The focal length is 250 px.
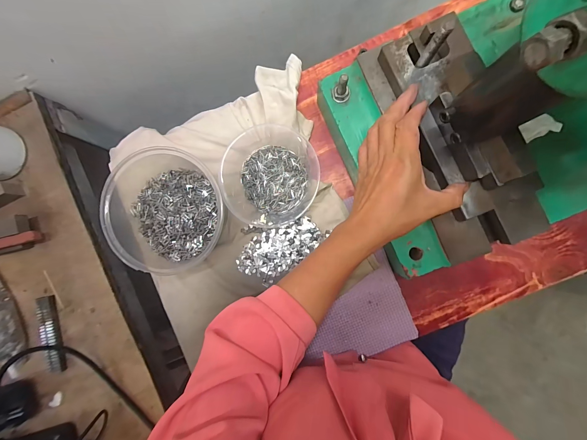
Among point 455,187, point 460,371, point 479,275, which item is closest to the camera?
point 455,187

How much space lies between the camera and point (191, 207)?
0.304m

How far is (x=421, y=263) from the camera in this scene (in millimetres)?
289

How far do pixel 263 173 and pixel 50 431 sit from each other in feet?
1.392

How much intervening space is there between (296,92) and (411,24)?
0.618 feet

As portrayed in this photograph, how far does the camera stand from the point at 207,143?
0.361 m

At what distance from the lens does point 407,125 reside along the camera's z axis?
0.766 ft

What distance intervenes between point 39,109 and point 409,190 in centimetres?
47.3

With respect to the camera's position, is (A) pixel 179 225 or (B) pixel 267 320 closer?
(B) pixel 267 320

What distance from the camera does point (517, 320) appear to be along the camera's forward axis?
1.008 meters

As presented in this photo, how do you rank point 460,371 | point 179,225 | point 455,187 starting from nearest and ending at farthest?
point 455,187, point 179,225, point 460,371

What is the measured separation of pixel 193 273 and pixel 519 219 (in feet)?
1.262

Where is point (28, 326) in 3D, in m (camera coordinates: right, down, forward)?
(-0.331, 0.133, 0.318)

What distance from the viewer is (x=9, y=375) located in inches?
12.75

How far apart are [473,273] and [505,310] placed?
0.959 metres

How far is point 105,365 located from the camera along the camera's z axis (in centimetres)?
32.4

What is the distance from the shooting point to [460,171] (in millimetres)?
257

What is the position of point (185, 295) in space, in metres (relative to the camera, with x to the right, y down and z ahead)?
(-0.148, 0.103, 0.348)

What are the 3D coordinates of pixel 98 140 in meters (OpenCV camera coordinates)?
(-0.324, -0.131, 0.422)

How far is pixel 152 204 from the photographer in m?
0.312

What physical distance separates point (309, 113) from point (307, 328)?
0.909 ft

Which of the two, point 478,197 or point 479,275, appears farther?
point 479,275

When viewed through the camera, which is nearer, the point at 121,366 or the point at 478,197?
the point at 478,197
